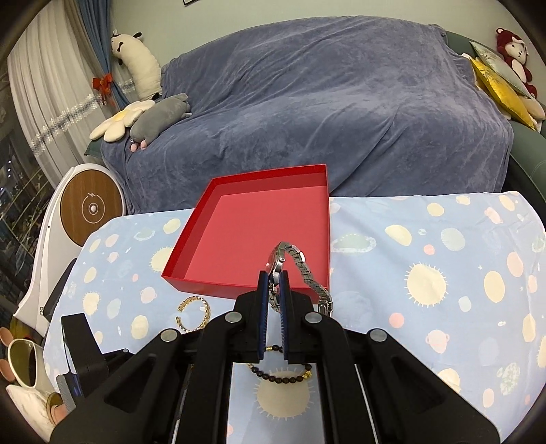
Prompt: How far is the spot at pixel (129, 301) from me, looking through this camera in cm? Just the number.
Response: 31.2

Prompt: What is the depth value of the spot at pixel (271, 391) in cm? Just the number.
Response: 18.3

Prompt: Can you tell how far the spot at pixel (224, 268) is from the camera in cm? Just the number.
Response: 32.4

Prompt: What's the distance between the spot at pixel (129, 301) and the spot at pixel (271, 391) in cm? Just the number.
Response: 30.7

